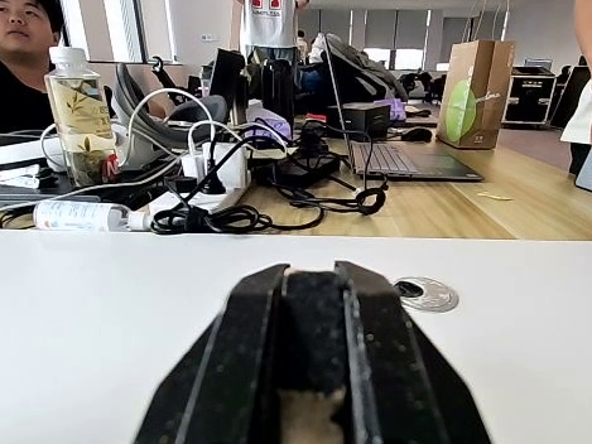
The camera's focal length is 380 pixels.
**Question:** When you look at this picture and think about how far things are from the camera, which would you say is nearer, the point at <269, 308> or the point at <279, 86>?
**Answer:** the point at <269, 308>

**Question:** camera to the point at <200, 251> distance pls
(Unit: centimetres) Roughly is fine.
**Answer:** 42 cm

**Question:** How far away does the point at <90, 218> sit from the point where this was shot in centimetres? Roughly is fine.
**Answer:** 47 cm

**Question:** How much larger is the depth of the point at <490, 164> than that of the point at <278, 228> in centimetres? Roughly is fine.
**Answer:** 41 cm

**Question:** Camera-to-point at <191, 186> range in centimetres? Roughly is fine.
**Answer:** 56 cm

